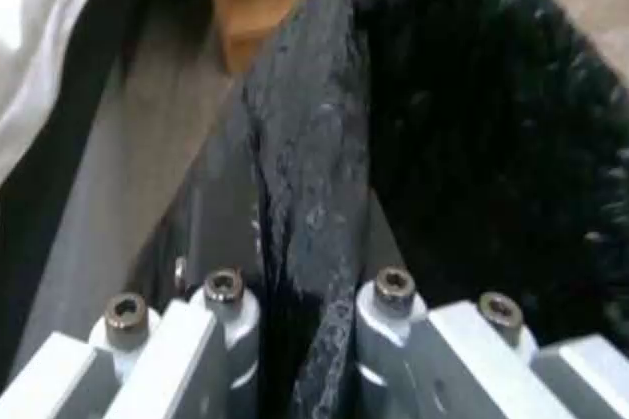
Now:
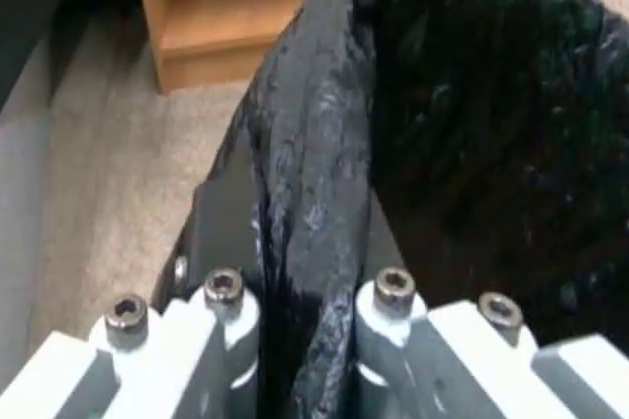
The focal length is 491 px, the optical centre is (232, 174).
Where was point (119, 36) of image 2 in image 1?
[184, 17]
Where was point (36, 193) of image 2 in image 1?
[120, 184]
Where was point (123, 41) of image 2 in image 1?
[188, 22]
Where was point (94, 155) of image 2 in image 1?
[168, 142]
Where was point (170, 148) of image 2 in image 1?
hidden
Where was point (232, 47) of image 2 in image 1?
hidden
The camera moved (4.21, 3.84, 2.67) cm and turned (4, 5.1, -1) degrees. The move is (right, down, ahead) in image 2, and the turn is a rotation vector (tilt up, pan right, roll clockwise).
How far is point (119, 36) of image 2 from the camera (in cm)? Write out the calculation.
Same point in image 1: (184, 17)
Lens distortion: small, but non-square pixels can throw off triangulation
Estimated depth ≈ 103.5 cm
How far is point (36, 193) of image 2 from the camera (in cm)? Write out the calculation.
Same point in image 1: (120, 184)
Lens distortion: small
With the camera's turn undone = (120, 184) rotated by (-4, -5.1, 1) degrees = (72, 217)
Shift in x = 72 - 36 = 36 px
Pixels from centre = 72 - 232 = -160 px
Depth = (focal length · move right - pixels from centre · move ahead) / shift = (491 · 4.21 - (-160) · 2.67) / 36 = (2067.11 - (-427.2)) / 36 = 2494.31 / 36 = 69.3 cm
